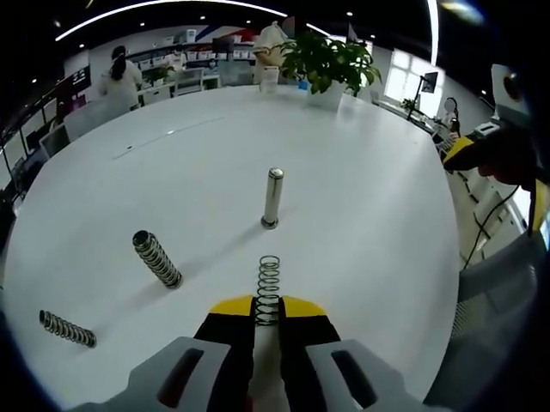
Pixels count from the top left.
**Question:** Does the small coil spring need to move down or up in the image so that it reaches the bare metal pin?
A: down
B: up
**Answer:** B

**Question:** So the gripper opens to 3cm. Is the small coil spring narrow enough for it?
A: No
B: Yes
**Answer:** B

